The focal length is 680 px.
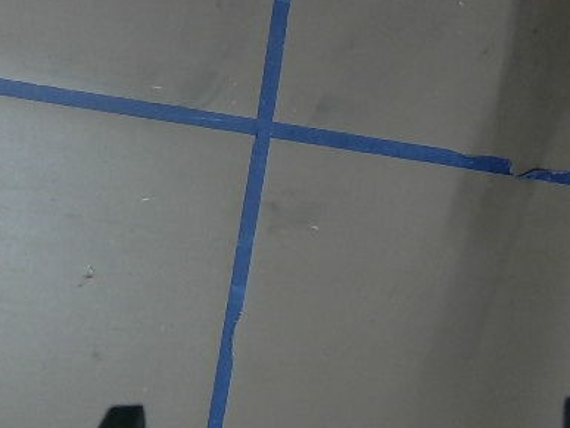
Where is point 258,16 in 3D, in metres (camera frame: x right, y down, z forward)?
(-0.016, -0.116, 0.396)

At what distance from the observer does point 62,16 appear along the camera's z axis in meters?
0.396

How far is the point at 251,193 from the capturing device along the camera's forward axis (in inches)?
16.56

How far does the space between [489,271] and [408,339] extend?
0.221ft

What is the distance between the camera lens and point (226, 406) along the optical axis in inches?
17.88

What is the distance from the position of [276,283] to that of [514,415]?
0.182 meters

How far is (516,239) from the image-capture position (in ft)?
1.403

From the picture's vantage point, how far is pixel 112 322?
0.440m

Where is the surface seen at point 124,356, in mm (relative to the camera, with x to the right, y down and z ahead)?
(-103, 91, 446)

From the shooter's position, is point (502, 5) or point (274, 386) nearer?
point (502, 5)

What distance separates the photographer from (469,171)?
1.370 feet

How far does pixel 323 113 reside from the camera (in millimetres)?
409

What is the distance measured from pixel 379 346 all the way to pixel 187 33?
9.04 inches

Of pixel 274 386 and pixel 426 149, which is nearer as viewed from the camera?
pixel 426 149

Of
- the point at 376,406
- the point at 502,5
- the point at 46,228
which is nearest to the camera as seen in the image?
the point at 502,5

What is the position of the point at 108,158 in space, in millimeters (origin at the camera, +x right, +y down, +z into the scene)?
(-107, -34, 416)

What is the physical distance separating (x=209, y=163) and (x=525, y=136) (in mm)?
193

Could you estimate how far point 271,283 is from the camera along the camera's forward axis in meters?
0.434

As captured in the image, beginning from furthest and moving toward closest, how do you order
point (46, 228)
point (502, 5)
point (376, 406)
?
1. point (376, 406)
2. point (46, 228)
3. point (502, 5)

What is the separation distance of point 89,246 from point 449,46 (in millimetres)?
252

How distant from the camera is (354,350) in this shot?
445 mm

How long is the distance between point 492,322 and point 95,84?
289mm

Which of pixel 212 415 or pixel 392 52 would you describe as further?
pixel 212 415
